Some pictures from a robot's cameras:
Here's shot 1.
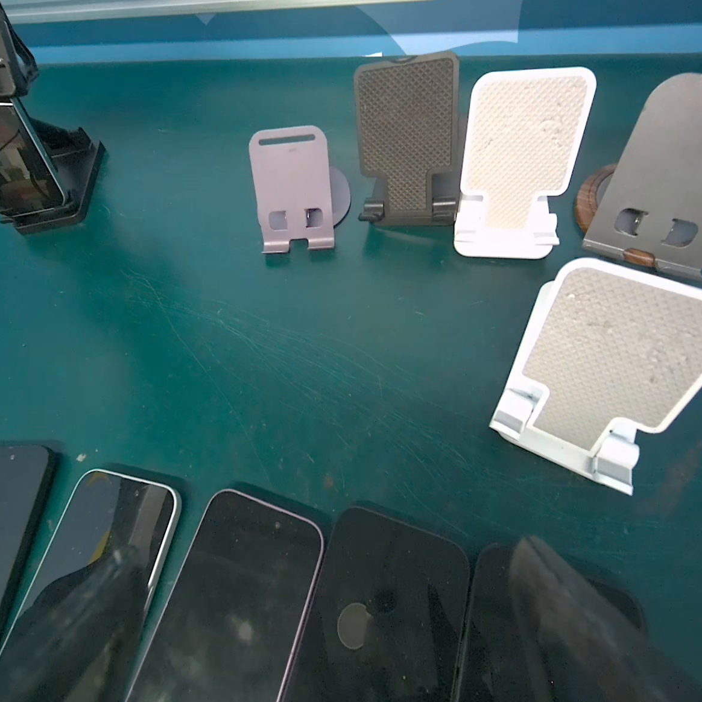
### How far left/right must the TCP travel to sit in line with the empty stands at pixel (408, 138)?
Probably 63 mm right.

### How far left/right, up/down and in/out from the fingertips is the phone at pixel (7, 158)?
Go 264 mm left, 56 mm up and 315 mm forward.

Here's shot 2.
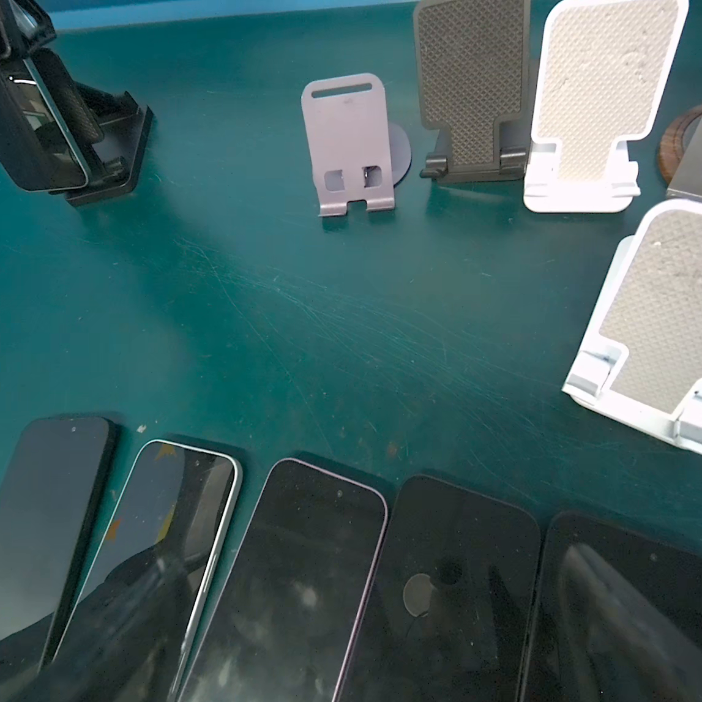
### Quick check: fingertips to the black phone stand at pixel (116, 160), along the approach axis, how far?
Approximately 348 mm.

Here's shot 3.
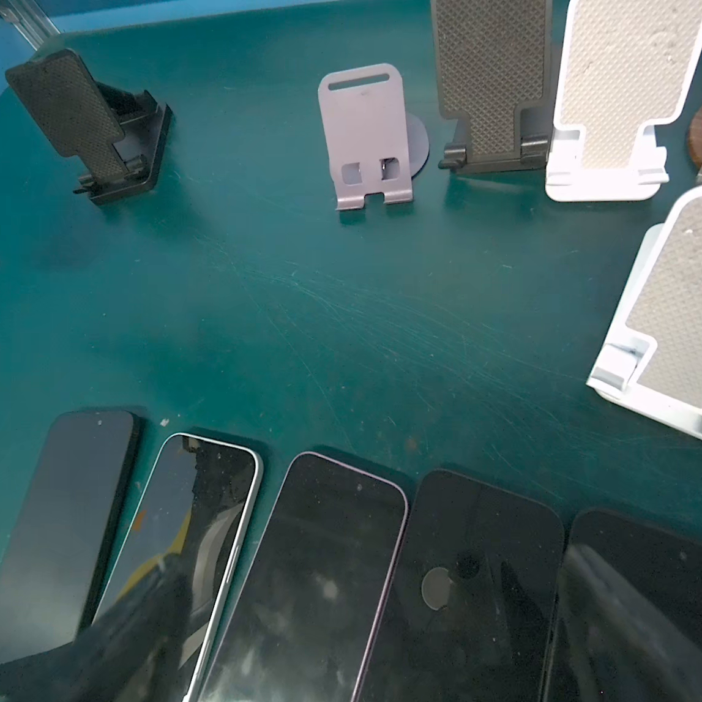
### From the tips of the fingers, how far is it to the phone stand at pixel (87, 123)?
About 412 mm from the phone stand at pixel (87, 123).

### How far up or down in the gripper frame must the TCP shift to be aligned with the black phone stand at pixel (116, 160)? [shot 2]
Go 53 mm up.

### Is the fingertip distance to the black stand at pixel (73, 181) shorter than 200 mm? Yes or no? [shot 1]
no

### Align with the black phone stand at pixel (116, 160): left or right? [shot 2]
Should be left.

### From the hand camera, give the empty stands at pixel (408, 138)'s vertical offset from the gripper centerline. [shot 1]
Go 73 mm up.

